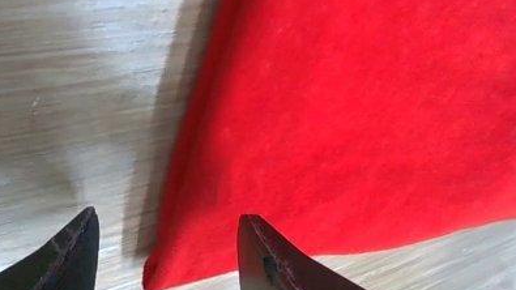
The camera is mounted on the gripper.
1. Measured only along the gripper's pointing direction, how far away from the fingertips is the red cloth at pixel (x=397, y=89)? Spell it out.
Five centimetres.
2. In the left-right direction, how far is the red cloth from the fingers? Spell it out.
Eight centimetres to the right.
